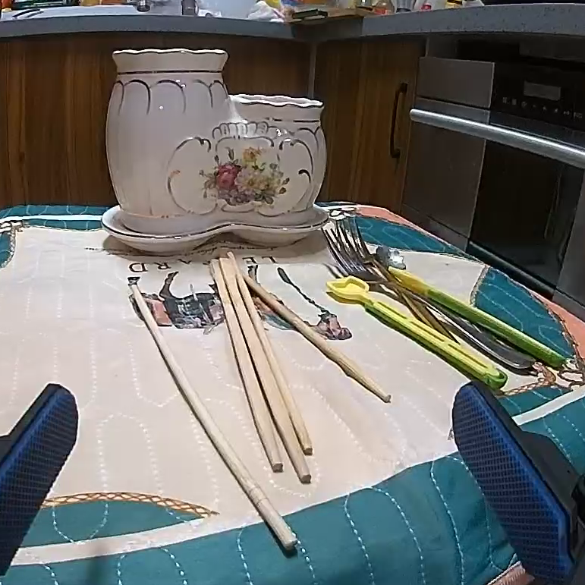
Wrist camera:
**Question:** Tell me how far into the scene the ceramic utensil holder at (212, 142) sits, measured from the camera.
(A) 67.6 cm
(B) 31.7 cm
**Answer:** (B)

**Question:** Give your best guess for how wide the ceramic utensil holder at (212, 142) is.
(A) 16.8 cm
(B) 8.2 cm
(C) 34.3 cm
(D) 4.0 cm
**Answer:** (A)

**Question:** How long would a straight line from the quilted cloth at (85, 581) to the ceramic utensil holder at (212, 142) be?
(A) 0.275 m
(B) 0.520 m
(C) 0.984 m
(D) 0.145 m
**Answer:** (A)

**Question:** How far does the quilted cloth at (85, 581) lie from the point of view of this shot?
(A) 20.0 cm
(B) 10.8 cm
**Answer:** (B)

